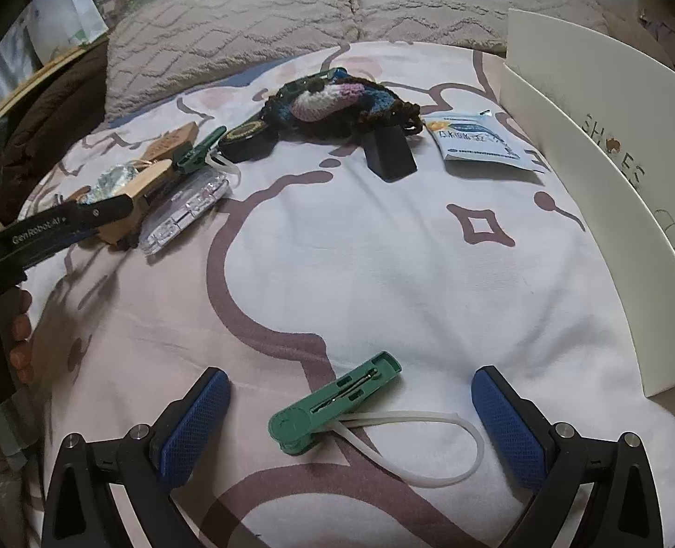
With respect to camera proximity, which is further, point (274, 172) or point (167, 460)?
point (274, 172)

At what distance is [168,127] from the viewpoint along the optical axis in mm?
317

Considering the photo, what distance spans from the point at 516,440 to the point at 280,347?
0.298 ft

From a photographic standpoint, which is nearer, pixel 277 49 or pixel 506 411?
pixel 506 411

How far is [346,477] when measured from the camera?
7.7 cm

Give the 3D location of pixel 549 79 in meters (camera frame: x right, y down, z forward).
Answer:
(0.154, -0.150, 0.132)

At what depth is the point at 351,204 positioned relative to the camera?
14.5cm

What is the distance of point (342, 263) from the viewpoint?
12.7cm

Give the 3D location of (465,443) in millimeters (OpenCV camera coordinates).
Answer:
(42, 56, 76)

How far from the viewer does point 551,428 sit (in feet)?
0.182

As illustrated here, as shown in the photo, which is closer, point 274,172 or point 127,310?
point 127,310

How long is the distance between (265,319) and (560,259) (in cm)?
14.0

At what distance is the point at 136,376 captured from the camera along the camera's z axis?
10.9 centimetres

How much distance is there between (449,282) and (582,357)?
6.9cm

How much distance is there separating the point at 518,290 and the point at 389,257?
0.059 meters

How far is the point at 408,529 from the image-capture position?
0.203 feet

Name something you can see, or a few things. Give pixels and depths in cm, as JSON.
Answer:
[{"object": "green clip", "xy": [333, 402], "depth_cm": 8.5}]

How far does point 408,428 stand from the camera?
3.31 inches
